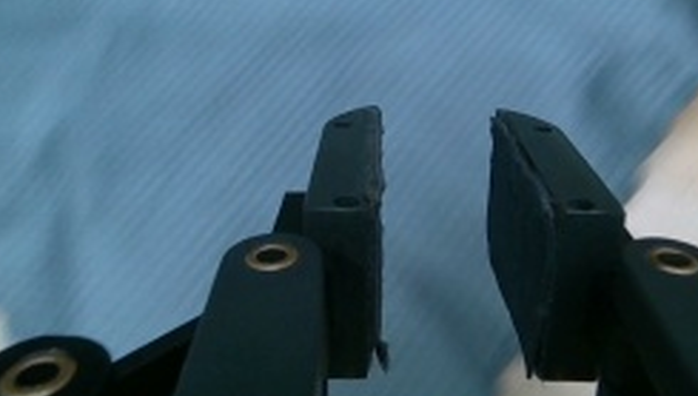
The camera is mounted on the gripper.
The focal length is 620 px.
How far is the spot at [491, 303] from me, looking through this camera?
Its depth is about 14.3 cm.

How far is the spot at [465, 4] from me, looking through this camera?
Its depth is about 17.4 cm.

How far is the spot at [417, 92] from me, looking through this camera?
Its depth is about 16.5 cm.

How far is the spot at [292, 4] from me, looking through this camera?
Its depth is about 17.8 cm.

How far is the spot at [462, 371] from me, looking through this camera?
Its depth is about 14.0 cm.

